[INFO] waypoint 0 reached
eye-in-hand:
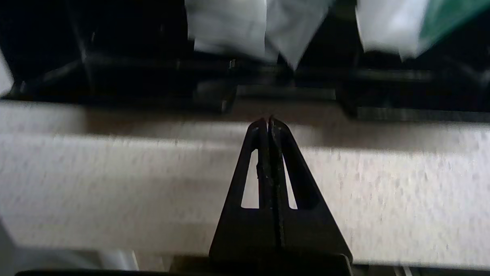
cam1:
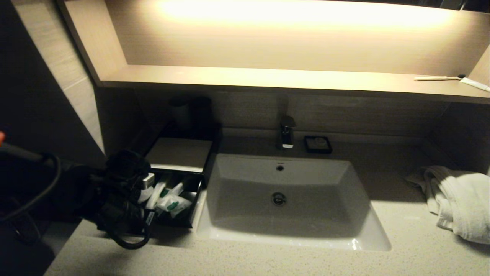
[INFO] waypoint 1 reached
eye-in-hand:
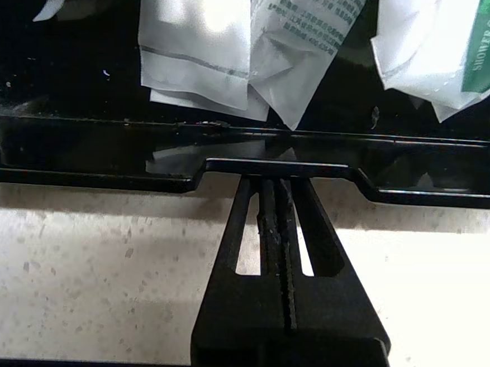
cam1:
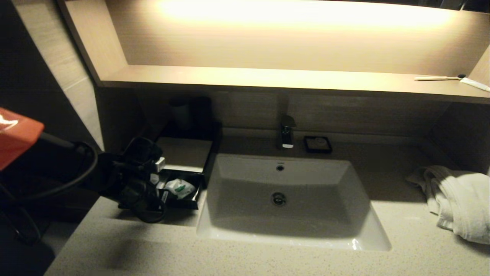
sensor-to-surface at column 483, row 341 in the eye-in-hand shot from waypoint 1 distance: 185 mm.
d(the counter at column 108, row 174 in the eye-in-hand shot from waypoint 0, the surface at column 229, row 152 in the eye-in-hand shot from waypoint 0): 84 mm.
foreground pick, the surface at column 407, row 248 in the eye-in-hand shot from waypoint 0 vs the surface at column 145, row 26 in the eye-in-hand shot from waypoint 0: The surface at column 145, row 26 in the eye-in-hand shot from waypoint 0.
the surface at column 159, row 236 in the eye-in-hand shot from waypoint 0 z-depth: 200 mm.
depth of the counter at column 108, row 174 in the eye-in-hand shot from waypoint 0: 174 mm.
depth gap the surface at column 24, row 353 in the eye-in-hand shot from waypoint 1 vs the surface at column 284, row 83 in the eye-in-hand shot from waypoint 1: 61 mm.
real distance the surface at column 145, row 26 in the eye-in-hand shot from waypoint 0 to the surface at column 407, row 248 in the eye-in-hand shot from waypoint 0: 232 mm.
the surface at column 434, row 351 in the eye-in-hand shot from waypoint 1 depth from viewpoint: 187 mm.
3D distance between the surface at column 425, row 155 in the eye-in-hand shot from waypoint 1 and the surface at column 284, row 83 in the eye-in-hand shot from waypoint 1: 58 mm.
